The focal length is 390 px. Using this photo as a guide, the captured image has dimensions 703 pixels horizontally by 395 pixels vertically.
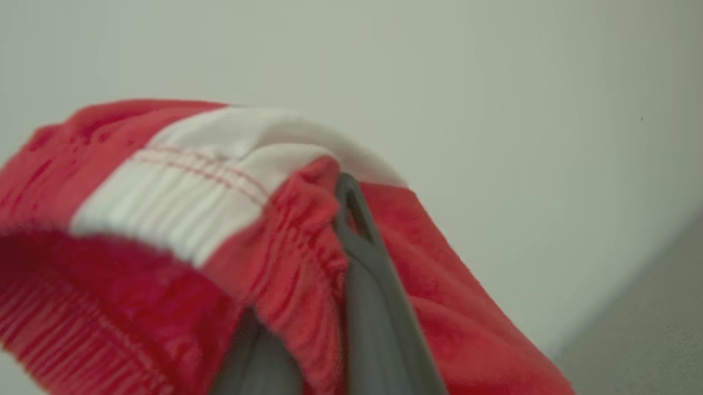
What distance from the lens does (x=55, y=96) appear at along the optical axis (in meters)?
0.233

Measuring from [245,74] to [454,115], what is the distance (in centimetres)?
21.9

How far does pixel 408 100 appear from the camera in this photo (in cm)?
37.8

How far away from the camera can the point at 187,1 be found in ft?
0.876

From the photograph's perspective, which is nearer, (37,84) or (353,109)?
(37,84)

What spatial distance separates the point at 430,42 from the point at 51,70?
1.036 ft

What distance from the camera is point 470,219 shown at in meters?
0.452

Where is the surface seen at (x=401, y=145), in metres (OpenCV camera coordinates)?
(0.048, -0.051, 0.383)

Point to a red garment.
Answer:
[133, 263]

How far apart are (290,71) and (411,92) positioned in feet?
0.409

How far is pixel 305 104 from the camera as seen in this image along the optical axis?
0.326 meters

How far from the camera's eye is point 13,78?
22.4 cm

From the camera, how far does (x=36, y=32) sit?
23.3 cm

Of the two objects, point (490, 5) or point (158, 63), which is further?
point (490, 5)

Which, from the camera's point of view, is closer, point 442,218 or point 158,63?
point 158,63

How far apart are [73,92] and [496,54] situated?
39.7 cm

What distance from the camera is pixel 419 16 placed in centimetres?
36.5

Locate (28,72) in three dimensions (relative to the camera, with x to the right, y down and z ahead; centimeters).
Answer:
(-21.1, -8.2, 22.8)
